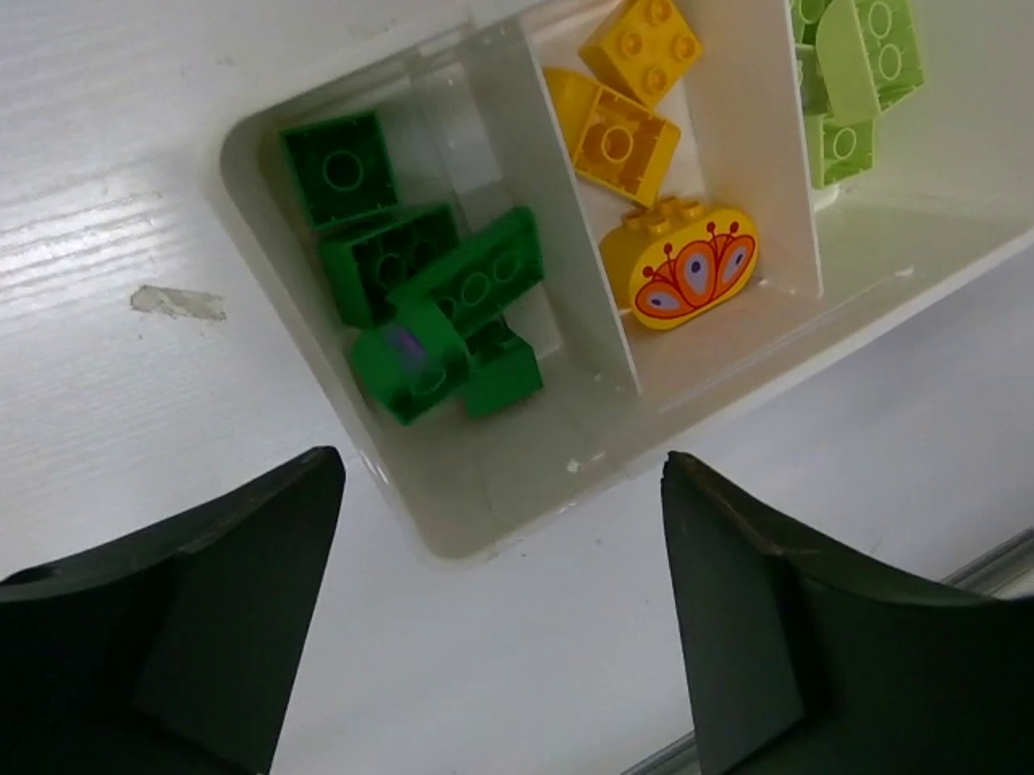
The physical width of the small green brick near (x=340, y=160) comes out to 3.1 cm.
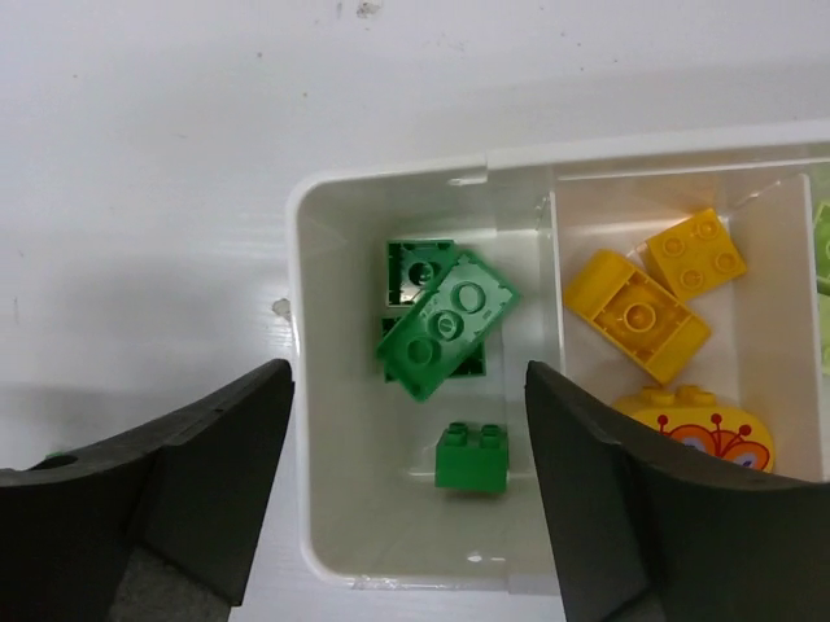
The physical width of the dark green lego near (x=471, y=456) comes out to 3.1 cm.
